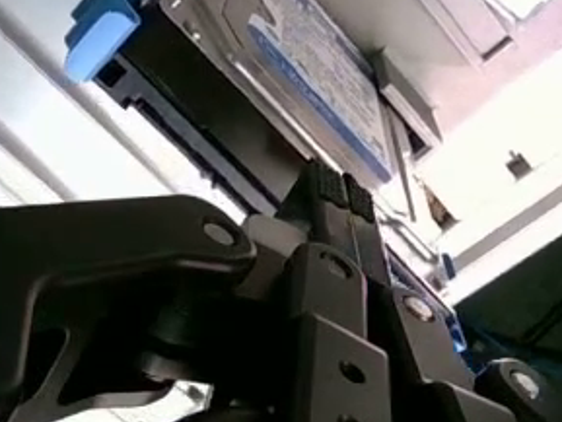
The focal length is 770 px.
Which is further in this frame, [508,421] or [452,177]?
[452,177]

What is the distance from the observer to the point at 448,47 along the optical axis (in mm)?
307

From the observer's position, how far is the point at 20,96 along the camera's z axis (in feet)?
1.076

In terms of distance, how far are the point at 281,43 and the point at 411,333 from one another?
11.1 centimetres

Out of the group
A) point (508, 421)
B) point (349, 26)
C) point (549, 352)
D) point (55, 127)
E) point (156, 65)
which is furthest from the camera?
point (549, 352)

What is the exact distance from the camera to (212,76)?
16.2 centimetres

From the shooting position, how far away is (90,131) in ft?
1.100

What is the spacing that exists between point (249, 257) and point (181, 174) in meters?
0.235

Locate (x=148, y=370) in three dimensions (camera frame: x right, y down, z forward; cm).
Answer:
(-1.9, 2.3, 10.8)

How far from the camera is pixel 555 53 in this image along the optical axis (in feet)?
1.018

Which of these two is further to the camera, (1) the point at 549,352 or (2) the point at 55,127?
(1) the point at 549,352

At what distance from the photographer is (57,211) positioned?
101 mm

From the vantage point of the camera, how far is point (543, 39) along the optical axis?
0.305 m

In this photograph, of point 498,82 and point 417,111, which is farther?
point 498,82

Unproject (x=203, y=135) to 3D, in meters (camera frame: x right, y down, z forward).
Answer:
(-0.017, -0.016, 0.168)

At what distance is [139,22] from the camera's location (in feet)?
0.487

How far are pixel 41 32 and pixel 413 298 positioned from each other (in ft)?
0.774

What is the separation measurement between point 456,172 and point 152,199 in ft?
0.812

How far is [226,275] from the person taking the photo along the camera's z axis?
4.33 inches

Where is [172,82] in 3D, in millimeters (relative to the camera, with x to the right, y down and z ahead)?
(-23, -26, 162)

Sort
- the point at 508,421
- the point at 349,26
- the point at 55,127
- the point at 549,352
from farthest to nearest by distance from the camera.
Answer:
the point at 549,352 → the point at 55,127 → the point at 349,26 → the point at 508,421

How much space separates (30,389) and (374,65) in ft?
0.763
